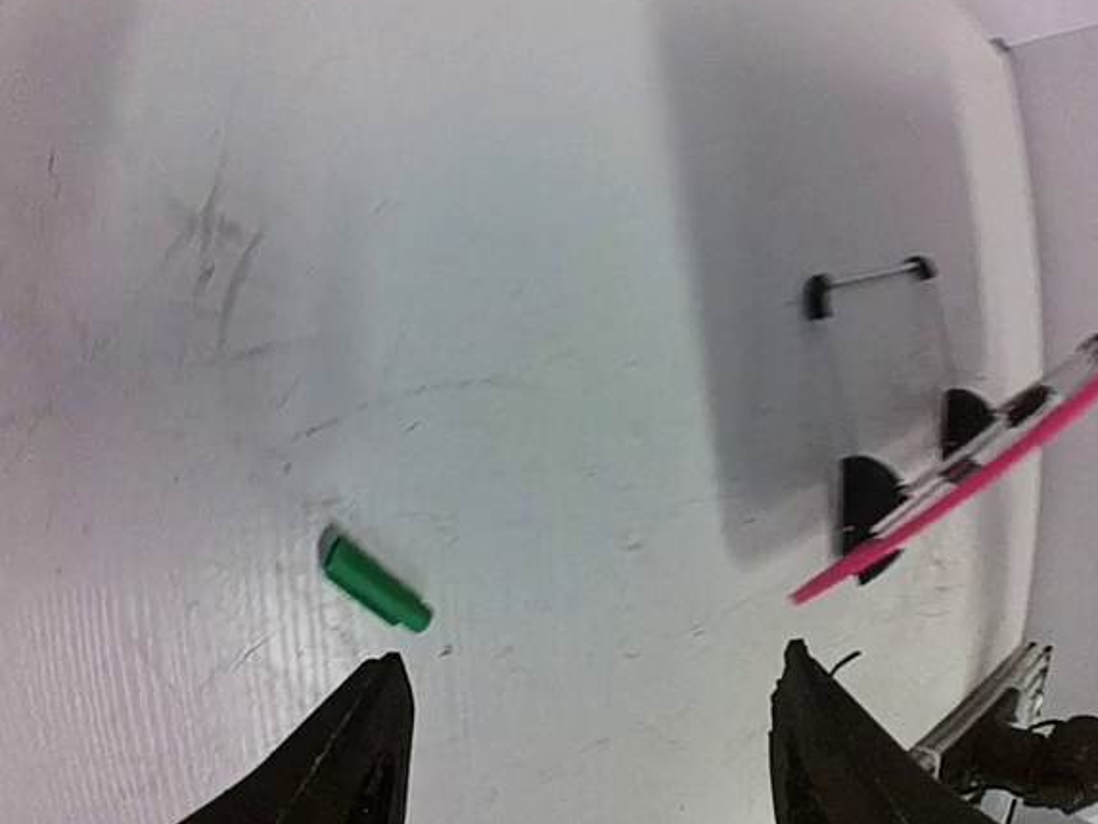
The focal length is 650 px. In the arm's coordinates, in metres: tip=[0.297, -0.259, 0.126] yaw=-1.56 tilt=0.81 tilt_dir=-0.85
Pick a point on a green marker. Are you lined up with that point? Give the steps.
Green marker: at (351, 570)
Where the gripper would land if lowered straight down: (348, 534)
Offset right in the image ≈ -0.001 m
Offset up in the image ≈ -0.011 m
Image right, in the arm's axes = (cos(yaw), sin(yaw)) = (cos(-1.56), sin(-1.56)) = (0.011, -1.000)
Image up, in the arm's axes = (-sin(yaw), cos(yaw)) = (1.000, 0.011)
Move = offset right * image right + offset up * image up = -0.001 * (0.011, -1.000) + (-0.011) * (1.000, 0.011) = (-0.011, 0.001) m
Target = tip + move = (0.297, -0.259) + (-0.011, 0.001) = (0.286, -0.258) m
Length of the move = sqrt((-0.011)^2 + 0.001^2) = 0.011 m
Lined up (within 0.02 m)? 0.011 < 0.02, so yes
